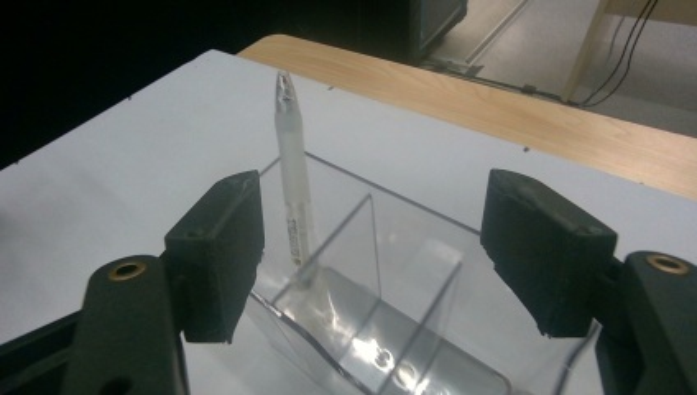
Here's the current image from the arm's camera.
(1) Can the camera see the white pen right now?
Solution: yes
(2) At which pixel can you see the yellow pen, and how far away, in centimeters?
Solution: I can't find the yellow pen in this picture.
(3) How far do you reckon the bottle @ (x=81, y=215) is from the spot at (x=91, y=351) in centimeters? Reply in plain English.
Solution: This photo doesn't show any bottle.
